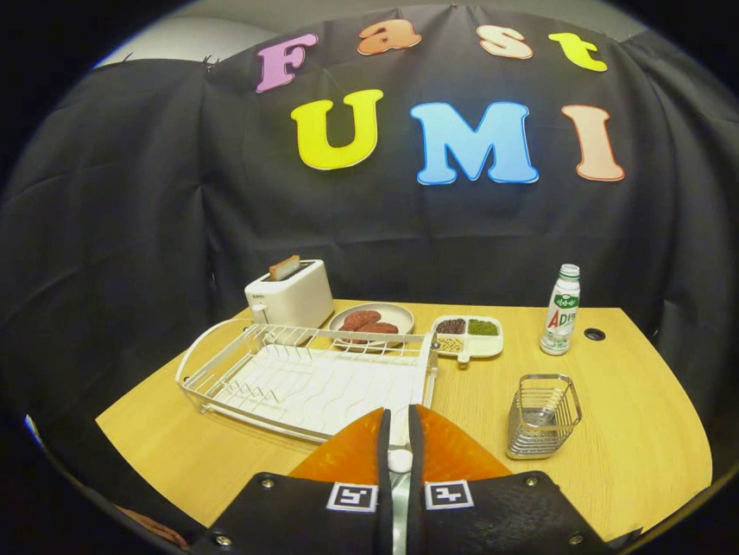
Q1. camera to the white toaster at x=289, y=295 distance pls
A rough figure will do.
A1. 579mm.

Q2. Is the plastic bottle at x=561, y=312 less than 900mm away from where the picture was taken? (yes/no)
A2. Yes.

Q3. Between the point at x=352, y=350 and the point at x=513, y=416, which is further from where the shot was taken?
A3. The point at x=352, y=350.

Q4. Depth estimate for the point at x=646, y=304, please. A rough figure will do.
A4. 580mm.

